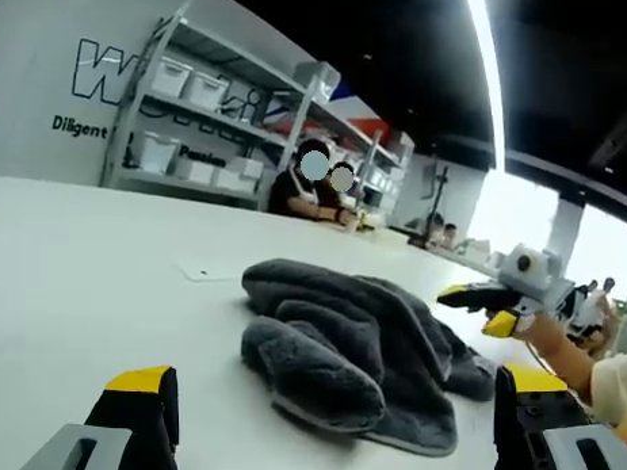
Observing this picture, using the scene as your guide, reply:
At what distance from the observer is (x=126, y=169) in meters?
1.622

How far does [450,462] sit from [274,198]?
1.739 m

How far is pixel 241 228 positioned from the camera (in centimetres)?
80.0

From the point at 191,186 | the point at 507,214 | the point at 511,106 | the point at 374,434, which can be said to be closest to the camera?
the point at 374,434

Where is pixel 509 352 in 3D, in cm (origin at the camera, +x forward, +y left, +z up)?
(41.3, -36.6, -22.0)

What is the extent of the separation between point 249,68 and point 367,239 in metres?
1.920

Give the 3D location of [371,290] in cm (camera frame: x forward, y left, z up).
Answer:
(25.2, -5.2, -5.0)

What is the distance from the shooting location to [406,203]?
20.294ft

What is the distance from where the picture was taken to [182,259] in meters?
0.421

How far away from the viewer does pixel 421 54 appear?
2718 millimetres

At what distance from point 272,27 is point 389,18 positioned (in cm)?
129.0

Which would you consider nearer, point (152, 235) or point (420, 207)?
point (152, 235)

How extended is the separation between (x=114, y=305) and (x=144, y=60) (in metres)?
2.520

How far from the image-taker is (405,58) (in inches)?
115.78

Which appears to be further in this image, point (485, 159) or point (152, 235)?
point (485, 159)

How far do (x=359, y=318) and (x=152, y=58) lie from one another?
205.2 cm

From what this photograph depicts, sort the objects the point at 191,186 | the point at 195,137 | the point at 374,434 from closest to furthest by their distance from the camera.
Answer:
the point at 374,434 < the point at 191,186 < the point at 195,137

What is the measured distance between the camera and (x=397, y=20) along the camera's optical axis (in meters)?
2.221

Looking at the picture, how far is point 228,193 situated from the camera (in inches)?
92.58

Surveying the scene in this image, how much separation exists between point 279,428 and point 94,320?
0.188 metres

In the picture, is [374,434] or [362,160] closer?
[374,434]

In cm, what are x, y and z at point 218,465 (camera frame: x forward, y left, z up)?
(12.1, 5.9, -13.3)

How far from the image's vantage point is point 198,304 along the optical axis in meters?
0.309
